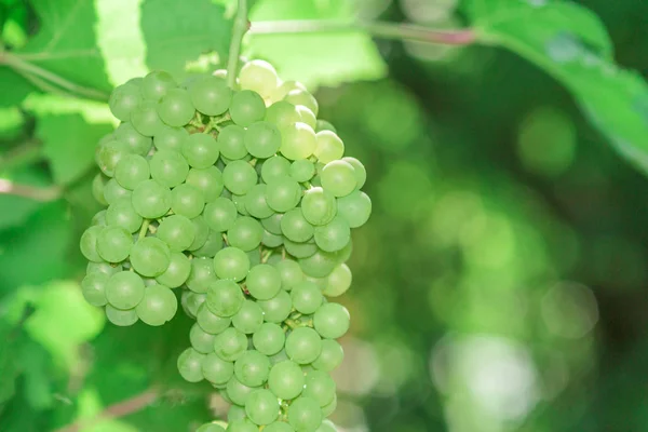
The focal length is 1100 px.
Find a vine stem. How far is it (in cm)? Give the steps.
Pixel: (366, 26)
Edges: (252, 24), (474, 37)
Span in the image = √((474 − 252)² + (37 − 24)²) = 222 px
Actual span ≈ 9.7 cm
Depth = focal length × actual span ÷ span in the image = 1100 × 9.7 ÷ 222 = 48.1 cm
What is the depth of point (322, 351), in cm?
37.2
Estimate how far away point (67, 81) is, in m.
0.446
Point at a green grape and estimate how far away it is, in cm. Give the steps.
Pixel: (211, 95)
Edges: (191, 84), (229, 105)
Span in the image = √((229 − 191)² + (105 − 84)²) = 43 px
Actual span ≈ 1.4 cm
Depth = focal length × actual span ÷ span in the image = 1100 × 1.4 ÷ 43 = 35.8 cm
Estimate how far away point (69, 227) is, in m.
0.498
